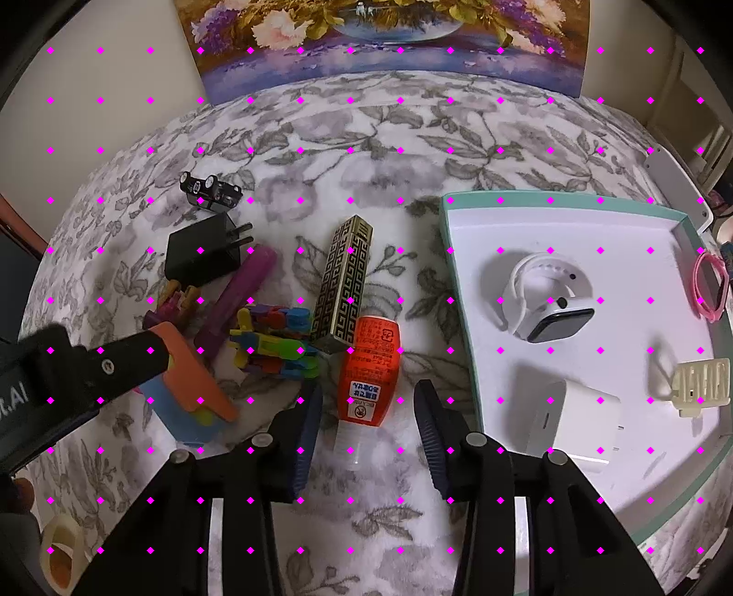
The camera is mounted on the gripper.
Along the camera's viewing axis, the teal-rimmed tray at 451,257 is 0.130 meters out.
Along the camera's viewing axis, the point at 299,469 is 0.073 meters out.
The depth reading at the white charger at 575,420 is 0.095 meters.
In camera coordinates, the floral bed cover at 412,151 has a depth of 0.201 meters.
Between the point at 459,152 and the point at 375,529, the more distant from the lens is the point at 459,152.
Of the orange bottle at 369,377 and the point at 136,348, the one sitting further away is the orange bottle at 369,377.
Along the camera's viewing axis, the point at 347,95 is 0.253 meters out.
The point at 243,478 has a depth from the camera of 0.061 meters.
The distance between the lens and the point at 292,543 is 0.115 meters.
